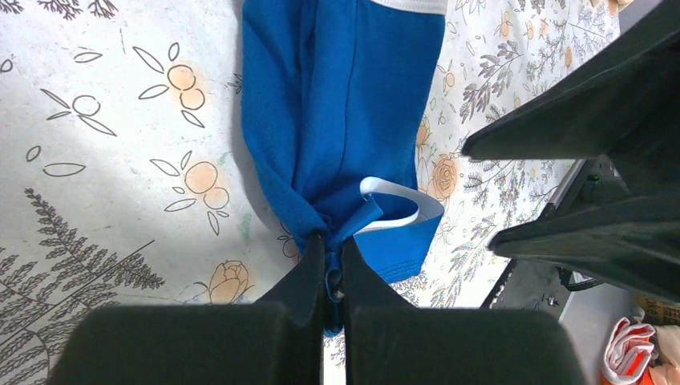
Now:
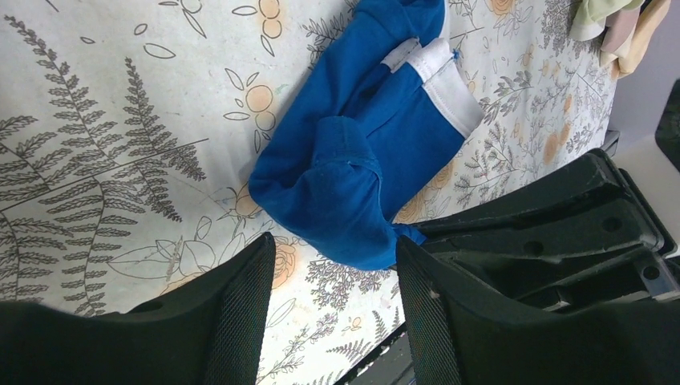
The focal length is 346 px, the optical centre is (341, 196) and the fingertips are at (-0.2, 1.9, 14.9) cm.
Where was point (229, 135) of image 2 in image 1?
[178, 228]
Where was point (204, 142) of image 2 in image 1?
[151, 245]
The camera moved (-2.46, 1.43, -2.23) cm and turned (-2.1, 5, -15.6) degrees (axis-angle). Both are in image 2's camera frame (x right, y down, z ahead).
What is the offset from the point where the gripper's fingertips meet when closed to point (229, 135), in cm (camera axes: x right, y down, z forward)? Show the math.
Same point in image 1: (178, 228)
Lens distortion: small
Corrected for the turn = (178, 228) rotated by (2.1, -5, 15.6) degrees = (139, 165)
Disparity in x = 139 − 229 = -90 px
Pixels from centre = 139 − 341 = -202 px
Depth = (focal length × move right − pixels from centre × move ahead) ÷ disparity = (346 × (-2.46) − (-202) × (-2.23)) ÷ (-90) = (-851.16 − 450.46) ÷ (-90) = -1301.62 ÷ (-90) = 14.5 cm
Right of the camera = (x − centre x) × depth ÷ focal length = (229 − 341) × 14.5 ÷ 346 = -4.7 cm
Down from the camera = (y − centre y) × depth ÷ focal length = (135 − 196) × 14.5 ÷ 346 = -2.6 cm
From the fingertips = (right, down, depth) − fingertips = (-4.7, -2.6, 14.5) − (-0.2, 1.9, 14.9) = (-4.5, -4.5, -0.4) cm
Would the fingertips close on that exact spot? no
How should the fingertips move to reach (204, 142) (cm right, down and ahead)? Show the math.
Same point in image 1: (151, 245)
Lens distortion: small
Corrected for the turn = (151, 245) rotated by (2.1, -5, 15.6) degrees = (105, 175)
Disparity in x = 105 − 204 = -99 px
Pixels from centre = 105 − 341 = -236 px
Depth = (focal length × move right − pixels from centre × move ahead) ÷ disparity = (346 × (-2.46) − (-236) × (-2.23)) ÷ (-99) = (-851.16 − 526.28) ÷ (-99) = -1377.44 ÷ (-99) = 13.9 cm
Right of the camera = (x − centre x) × depth ÷ focal length = (204 − 341) × 13.9 ÷ 346 = -5.5 cm
Down from the camera = (y − centre y) × depth ÷ focal length = (142 − 196) × 13.9 ÷ 346 = -2.2 cm
From the fingertips = (right, down, depth) − fingertips = (-5.5, -2.2, 13.9) − (-0.2, 1.9, 14.9) = (-5.3, -4.1, -1.0) cm
Would the fingertips close on that exact spot? no
